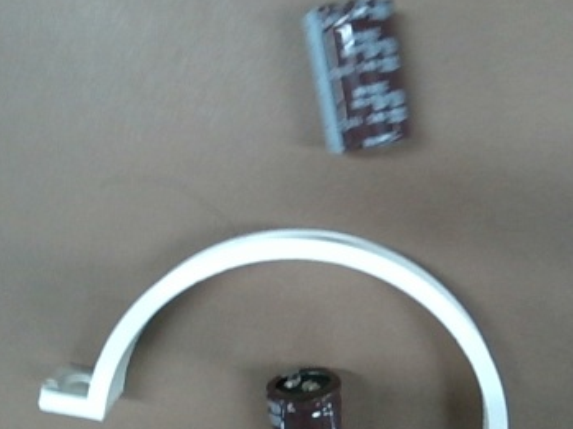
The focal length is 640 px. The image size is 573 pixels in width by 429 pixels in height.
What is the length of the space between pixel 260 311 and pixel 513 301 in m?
0.101

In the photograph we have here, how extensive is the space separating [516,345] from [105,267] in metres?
0.167

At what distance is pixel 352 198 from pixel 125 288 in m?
0.097

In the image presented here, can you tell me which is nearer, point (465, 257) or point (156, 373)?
point (465, 257)

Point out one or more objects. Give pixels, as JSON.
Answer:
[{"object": "white half-ring clamp", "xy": [302, 245]}]

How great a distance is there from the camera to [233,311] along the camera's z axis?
256 millimetres

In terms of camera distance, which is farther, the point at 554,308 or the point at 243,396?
the point at 243,396

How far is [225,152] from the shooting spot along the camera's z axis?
0.810 feet

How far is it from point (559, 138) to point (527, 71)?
0.089ft

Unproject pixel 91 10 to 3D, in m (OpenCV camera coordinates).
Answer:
(-0.069, -0.071, 0.245)

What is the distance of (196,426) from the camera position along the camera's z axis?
266 mm

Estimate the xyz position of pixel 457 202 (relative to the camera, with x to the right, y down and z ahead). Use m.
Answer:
(0.065, -0.004, 0.239)

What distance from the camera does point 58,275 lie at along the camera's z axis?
262mm

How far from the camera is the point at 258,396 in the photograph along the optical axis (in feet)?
0.857

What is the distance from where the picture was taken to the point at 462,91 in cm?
23.3

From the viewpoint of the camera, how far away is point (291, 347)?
25.6cm

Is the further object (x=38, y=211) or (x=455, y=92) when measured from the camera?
(x=38, y=211)

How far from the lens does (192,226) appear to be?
0.253m
